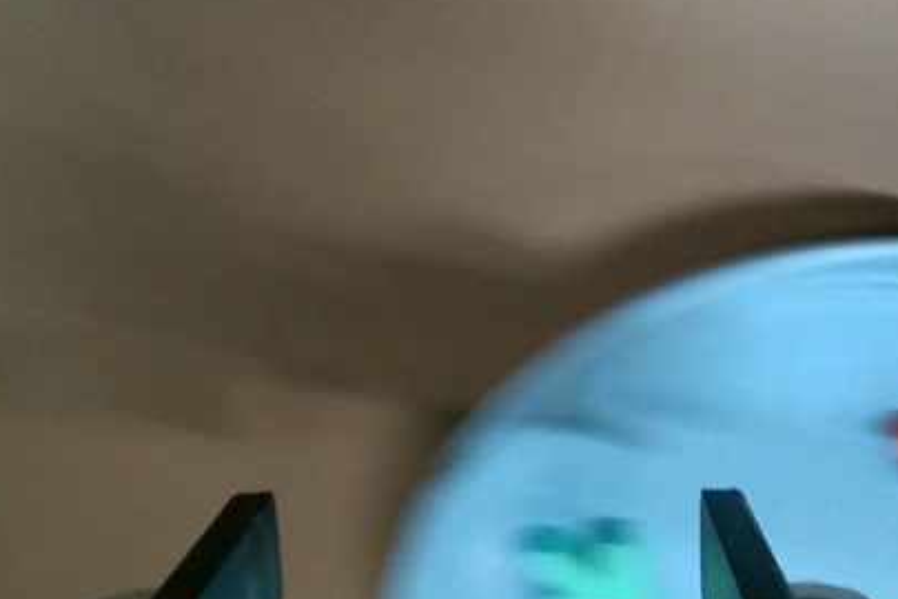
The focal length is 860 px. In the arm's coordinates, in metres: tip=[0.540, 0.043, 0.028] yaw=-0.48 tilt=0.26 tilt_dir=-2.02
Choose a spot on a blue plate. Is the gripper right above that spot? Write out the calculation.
Blue plate: pixel (766, 376)
Going straight down, the gripper lands at: (493, 452)
Offset right in the image ~ 0.059 m
Offset up in the image ~ 0.012 m
Image right, in the arm's axes = (cos(yaw), sin(yaw)) = (cos(-0.48), sin(-0.48)) = (0.887, -0.462)
Image up, in the arm's axes = (-sin(yaw), cos(yaw)) = (0.462, 0.887)
Move = offset right * image right + offset up * image up = 0.059 * (0.887, -0.462) + 0.012 * (0.462, 0.887) = (0.058, -0.017) m
Goal = tip + move = (0.540, 0.043) + (0.058, -0.017) = (0.598, 0.026) m
Length of the move = sqrt(0.058**2 + (-0.017)**2) = 0.060 m
Lined up (within 0.02 m)? 0.060 >= 0.02, so no
